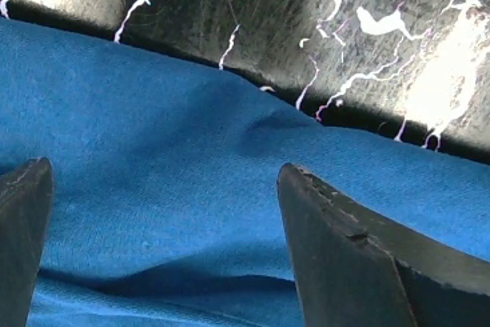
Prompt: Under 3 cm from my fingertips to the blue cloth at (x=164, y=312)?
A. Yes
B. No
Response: B

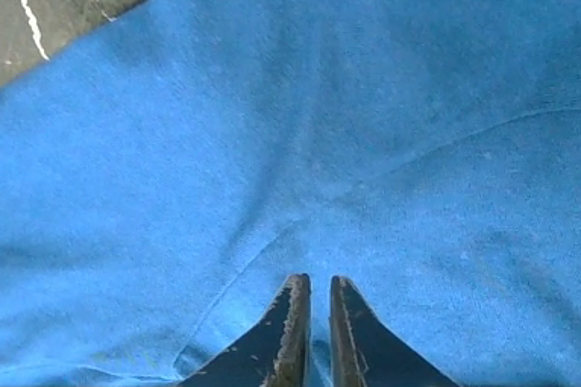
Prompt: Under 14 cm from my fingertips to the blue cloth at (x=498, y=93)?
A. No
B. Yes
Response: B

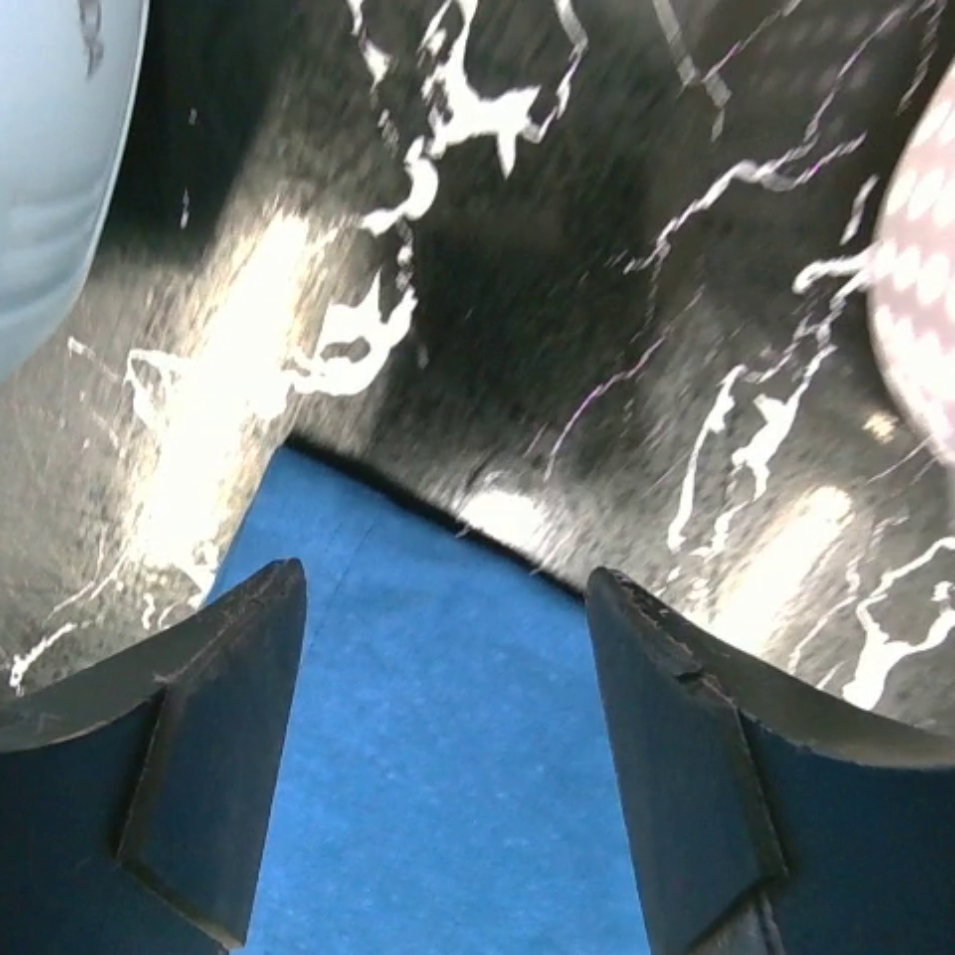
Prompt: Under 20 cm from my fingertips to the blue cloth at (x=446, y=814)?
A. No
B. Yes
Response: B

